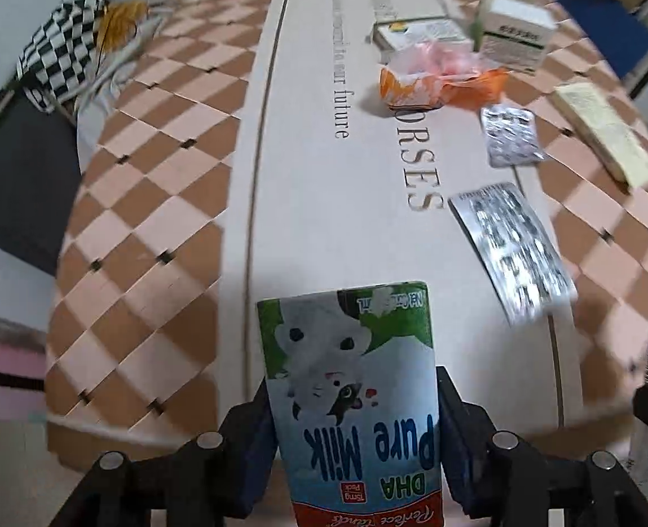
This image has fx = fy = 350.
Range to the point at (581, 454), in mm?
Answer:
Looks like 175 millimetres.
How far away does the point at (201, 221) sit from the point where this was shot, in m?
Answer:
0.27 metres, roughly.
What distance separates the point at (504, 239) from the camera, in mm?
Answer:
Roughly 241 millimetres.
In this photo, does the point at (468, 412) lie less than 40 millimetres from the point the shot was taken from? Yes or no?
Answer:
No
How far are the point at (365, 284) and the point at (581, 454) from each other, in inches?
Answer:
It's about 8 inches.
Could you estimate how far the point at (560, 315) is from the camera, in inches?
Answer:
8 inches or so.
